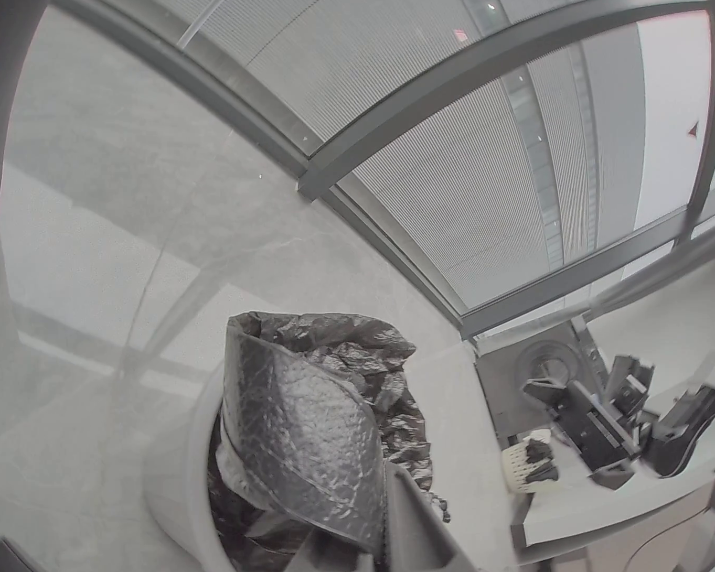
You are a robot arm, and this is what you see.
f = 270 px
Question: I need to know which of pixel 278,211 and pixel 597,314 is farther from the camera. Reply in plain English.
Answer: From the camera's viewpoint, the farther of pixel 278,211 and pixel 597,314 is pixel 597,314.

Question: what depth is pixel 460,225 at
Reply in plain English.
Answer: Pixel 460,225 sits 1.225m from the camera.

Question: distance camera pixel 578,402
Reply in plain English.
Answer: Pixel 578,402 has a depth from the camera of 0.209m.

